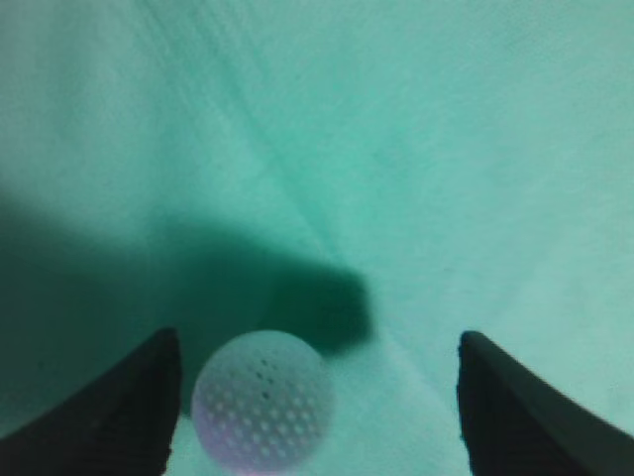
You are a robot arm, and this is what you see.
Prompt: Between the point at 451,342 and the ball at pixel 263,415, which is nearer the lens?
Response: ball at pixel 263,415

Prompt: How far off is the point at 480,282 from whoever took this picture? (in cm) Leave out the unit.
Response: 17.8

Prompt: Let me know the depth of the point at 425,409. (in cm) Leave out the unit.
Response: 18.2

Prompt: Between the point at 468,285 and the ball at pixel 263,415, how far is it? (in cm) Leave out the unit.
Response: 8.7

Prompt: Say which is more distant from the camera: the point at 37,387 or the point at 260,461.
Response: point at 37,387

